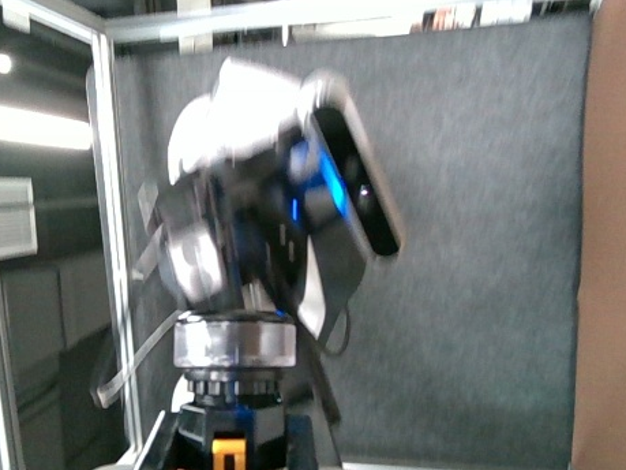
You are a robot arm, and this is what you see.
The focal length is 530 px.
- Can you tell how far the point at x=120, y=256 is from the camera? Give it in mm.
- 1423 mm
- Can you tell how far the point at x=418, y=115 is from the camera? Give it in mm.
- 1341 mm
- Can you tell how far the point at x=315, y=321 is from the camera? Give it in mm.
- 284 mm
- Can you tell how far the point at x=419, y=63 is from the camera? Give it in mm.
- 1324 mm
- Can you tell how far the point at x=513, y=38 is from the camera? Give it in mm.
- 1282 mm
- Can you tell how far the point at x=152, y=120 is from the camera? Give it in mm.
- 1436 mm
